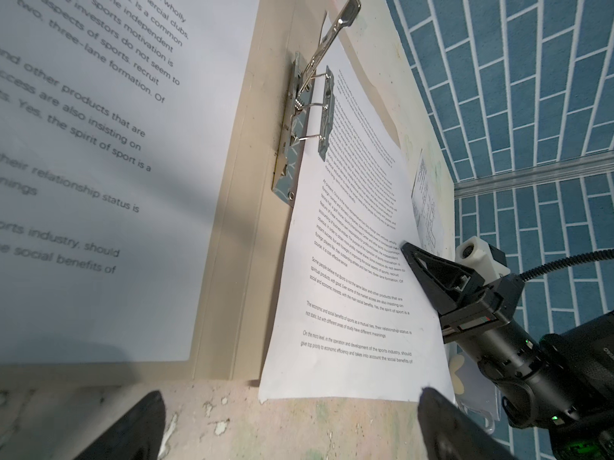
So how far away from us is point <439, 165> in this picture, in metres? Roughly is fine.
0.66 m
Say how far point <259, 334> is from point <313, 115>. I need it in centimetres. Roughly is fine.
15 cm
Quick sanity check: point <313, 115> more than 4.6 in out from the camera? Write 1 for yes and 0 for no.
1
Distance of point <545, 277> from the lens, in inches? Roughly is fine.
26 in
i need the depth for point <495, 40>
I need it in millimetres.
490 mm
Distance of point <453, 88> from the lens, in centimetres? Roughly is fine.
58 cm
